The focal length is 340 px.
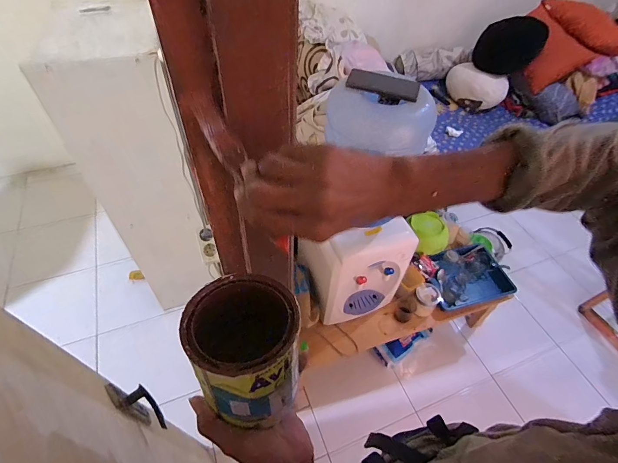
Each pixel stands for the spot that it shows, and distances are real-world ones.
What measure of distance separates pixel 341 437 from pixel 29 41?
2643 millimetres

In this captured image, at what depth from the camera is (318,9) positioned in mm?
1905

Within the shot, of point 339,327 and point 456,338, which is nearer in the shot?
point 339,327

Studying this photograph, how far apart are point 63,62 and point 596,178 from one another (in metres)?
1.027

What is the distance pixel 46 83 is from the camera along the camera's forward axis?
2.622 ft

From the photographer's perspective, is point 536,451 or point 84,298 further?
point 84,298

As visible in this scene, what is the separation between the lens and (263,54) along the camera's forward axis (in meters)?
0.293

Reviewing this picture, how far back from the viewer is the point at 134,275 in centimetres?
177.1

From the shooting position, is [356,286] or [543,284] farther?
[543,284]

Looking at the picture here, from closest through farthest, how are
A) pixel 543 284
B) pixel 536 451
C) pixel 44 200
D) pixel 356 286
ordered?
1. pixel 536 451
2. pixel 356 286
3. pixel 543 284
4. pixel 44 200

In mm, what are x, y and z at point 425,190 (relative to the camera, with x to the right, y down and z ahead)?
(98, -35, 285)

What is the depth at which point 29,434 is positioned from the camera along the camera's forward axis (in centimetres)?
28.2

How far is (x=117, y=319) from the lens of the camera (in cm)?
164.1

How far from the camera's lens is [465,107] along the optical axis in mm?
2506

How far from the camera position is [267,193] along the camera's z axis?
9.71 inches

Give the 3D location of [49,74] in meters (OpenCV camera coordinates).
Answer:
(-0.608, -0.369, 0.790)

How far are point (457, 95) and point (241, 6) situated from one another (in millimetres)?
2675

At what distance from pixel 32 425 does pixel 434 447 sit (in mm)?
498

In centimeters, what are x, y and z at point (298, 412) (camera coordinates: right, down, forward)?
(-4.5, 75.7, 141.0)

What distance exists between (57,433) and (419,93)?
2.799 ft

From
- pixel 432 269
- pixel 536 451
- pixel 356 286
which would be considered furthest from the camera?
pixel 432 269

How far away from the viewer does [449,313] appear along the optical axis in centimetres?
140.6

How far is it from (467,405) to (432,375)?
18.8cm
